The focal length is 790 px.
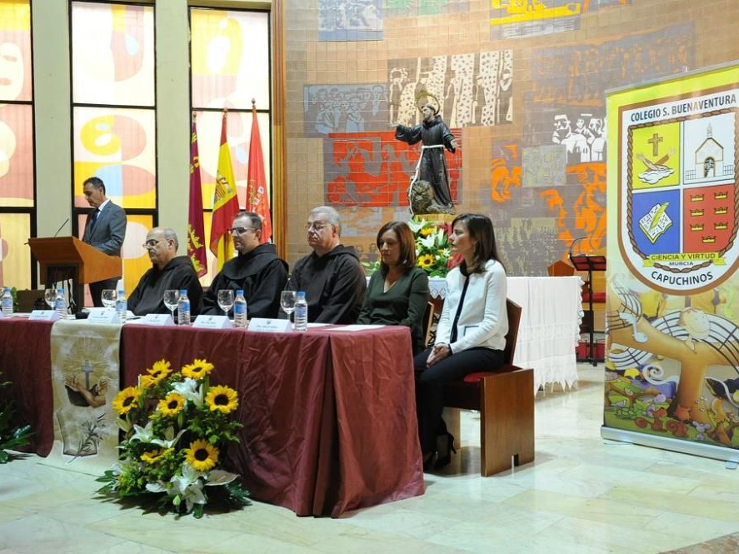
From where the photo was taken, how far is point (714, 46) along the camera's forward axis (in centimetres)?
878

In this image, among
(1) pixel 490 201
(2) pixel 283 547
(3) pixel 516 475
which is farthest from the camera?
(1) pixel 490 201

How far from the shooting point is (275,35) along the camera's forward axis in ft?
33.3

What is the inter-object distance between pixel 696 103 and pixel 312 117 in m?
6.67

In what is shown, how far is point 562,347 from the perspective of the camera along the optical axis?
638cm

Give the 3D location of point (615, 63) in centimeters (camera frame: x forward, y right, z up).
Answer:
(931, 291, 253)

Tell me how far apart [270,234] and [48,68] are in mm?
3380

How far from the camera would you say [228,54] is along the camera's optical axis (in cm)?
1017

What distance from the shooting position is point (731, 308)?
13.0 ft

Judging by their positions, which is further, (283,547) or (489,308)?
(489,308)

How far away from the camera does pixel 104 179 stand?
982 cm

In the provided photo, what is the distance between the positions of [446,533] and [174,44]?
8.49 m

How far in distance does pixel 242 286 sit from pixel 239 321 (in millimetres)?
979

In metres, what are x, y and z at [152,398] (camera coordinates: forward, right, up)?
(3.47, -0.95, -0.53)

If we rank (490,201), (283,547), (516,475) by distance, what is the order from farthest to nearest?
(490,201) → (516,475) → (283,547)

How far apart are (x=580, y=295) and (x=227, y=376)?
406 centimetres

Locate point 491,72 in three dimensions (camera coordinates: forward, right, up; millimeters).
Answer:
(9862, 1524, 2567)

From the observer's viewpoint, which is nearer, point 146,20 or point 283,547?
point 283,547

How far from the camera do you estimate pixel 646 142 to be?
14.2ft

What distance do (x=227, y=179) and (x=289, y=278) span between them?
478 cm

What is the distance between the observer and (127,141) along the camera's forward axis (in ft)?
32.5

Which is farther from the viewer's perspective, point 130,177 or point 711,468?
point 130,177

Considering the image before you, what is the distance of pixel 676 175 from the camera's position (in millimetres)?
4184
